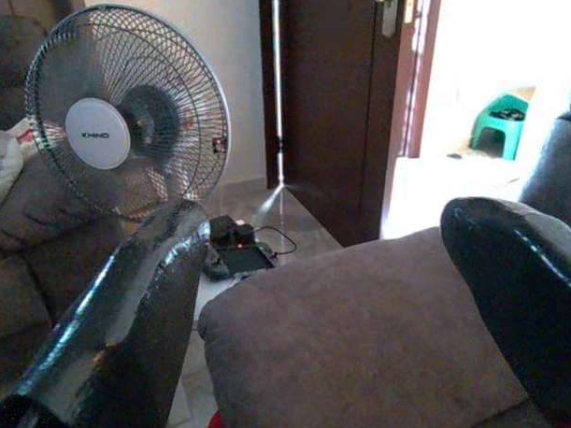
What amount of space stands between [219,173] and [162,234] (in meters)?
0.539

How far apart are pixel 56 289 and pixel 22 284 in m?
0.070

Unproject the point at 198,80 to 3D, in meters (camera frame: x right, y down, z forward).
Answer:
(-0.127, -0.195, 0.547)

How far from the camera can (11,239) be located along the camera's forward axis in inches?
32.51

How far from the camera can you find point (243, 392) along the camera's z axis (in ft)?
1.296

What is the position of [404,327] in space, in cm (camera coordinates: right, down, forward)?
(14.0, 13.4, 44.7)

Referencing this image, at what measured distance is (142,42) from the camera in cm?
54.4

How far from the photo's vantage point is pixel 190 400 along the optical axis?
3.185 ft

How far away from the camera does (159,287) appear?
0.067 m

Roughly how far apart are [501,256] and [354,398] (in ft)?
1.198

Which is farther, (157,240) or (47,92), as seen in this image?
(47,92)

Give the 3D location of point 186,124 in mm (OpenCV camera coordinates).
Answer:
(-154, -139, 583)

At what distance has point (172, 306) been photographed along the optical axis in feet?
0.239

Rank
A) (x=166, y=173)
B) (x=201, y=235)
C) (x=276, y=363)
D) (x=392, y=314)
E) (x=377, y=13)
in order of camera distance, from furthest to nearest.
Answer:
(x=377, y=13), (x=166, y=173), (x=392, y=314), (x=276, y=363), (x=201, y=235)

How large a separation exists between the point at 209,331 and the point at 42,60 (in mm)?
483

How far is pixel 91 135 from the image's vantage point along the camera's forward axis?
21.26 inches

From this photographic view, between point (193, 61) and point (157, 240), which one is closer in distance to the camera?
point (157, 240)

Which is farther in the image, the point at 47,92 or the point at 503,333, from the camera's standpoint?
the point at 47,92

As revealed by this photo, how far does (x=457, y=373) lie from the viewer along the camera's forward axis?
440 millimetres

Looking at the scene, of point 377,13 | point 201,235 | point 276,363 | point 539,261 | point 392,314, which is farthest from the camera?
point 377,13

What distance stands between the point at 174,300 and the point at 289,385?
1.166 ft

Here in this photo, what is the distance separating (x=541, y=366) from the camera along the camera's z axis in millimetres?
71
